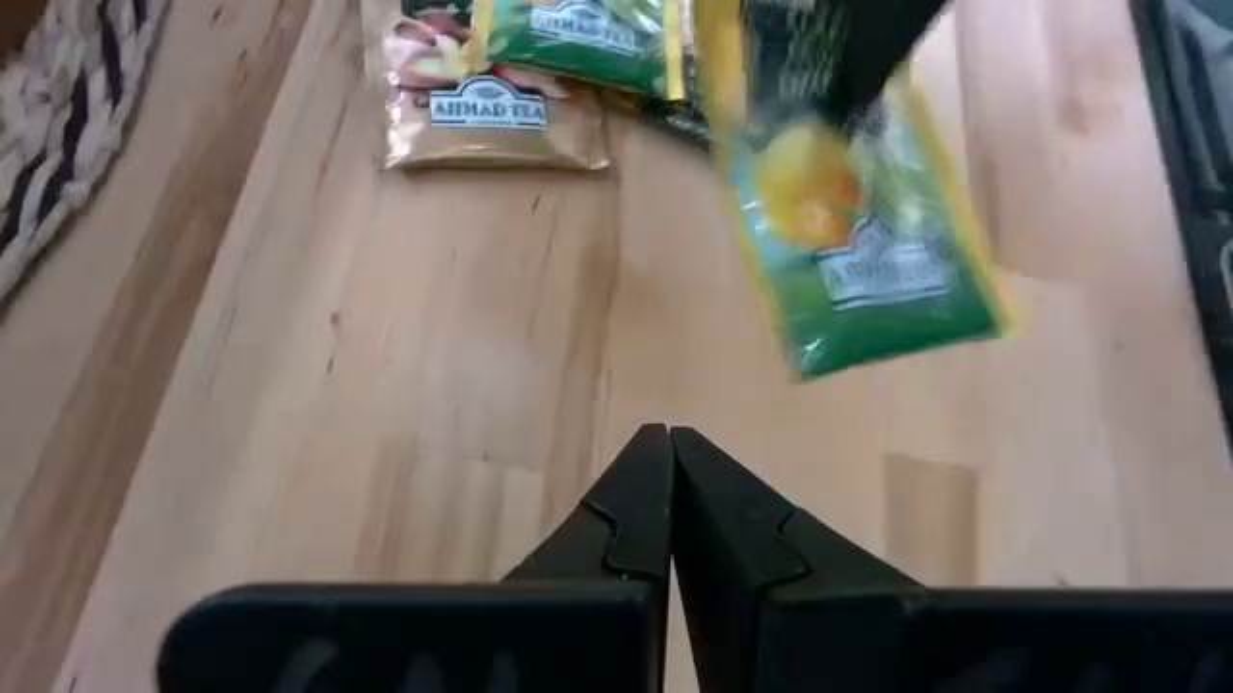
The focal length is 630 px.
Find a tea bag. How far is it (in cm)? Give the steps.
Pixel: (476, 114)
Opposite edges: (380, 84), (586, 84)
Size in pixels = 586 − 380 = 206 px
Physical size ≈ 5.9 cm
Distance from the camera = focal length × physical size / size in pixels = 630 × 5.9 / 206 = 18.0 cm
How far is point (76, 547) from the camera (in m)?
0.126
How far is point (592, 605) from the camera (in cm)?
3.4
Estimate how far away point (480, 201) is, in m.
0.171
